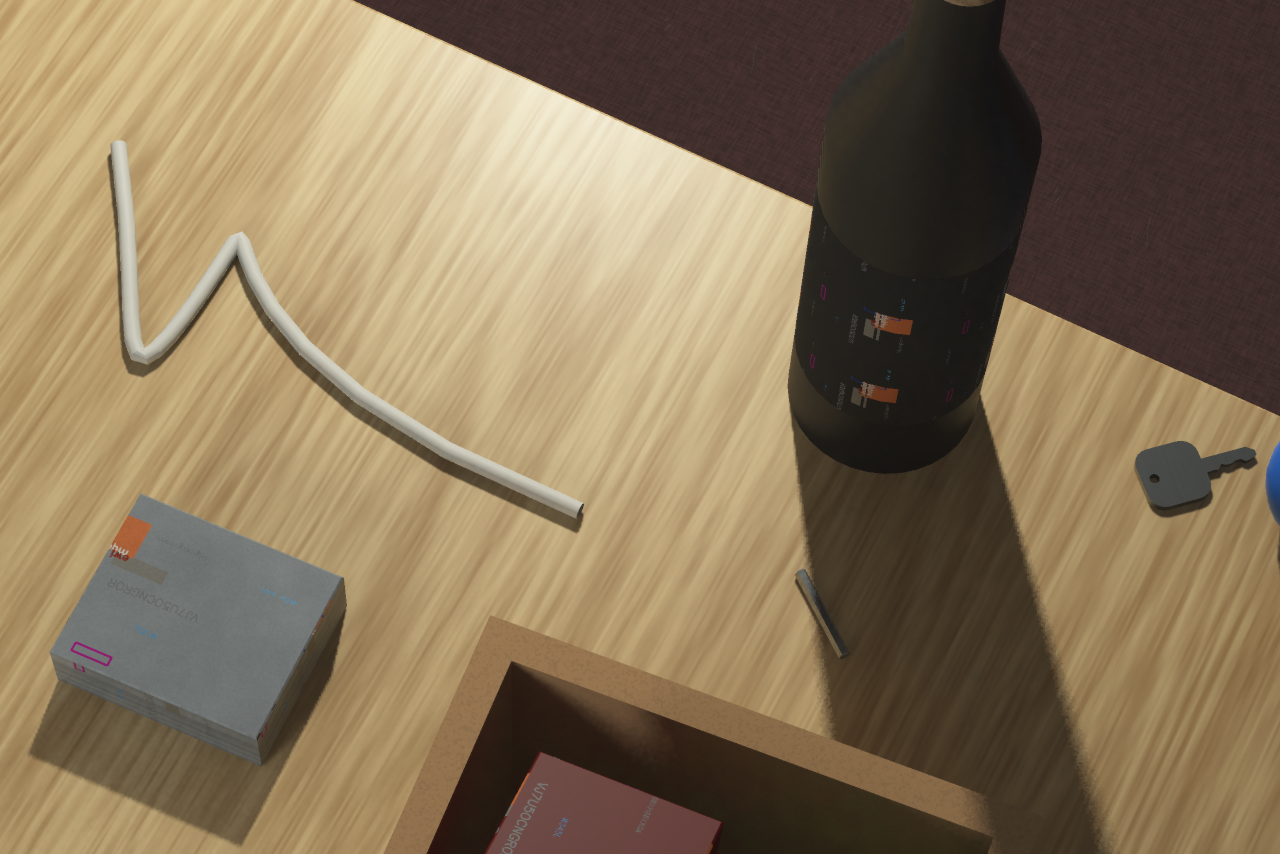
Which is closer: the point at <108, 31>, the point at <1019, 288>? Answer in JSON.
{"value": "point at <108, 31>"}
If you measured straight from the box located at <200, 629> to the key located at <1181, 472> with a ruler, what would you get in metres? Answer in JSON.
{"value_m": 0.39}
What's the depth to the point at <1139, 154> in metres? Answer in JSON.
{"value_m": 2.48}
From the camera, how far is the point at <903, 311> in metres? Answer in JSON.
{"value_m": 1.21}
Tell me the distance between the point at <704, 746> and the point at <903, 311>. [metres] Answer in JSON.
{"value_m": 0.18}
